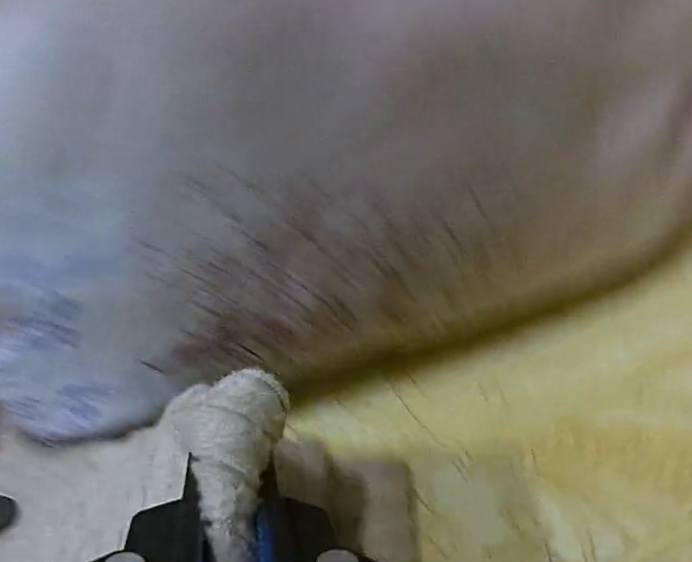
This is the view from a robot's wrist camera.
Guess how far point (492, 74) is from the lens.
1: 4.5 inches
2: 1.6 inches
3: 2.7 inches
1
Find out if point (386, 438) is farther than 3.1 inches from the camera
1: Yes
2: No
1
Camera-to-point (33, 320) range?
1: 6.9 inches
2: 3.4 inches
1
Check whether the distance from the camera to point (316, 259) is below 10 inches.
1: No
2: Yes
2
Can you tell how far point (517, 335) is from the camera?
1: 27.1 inches
2: 7.0 inches
3: 13.7 inches
2
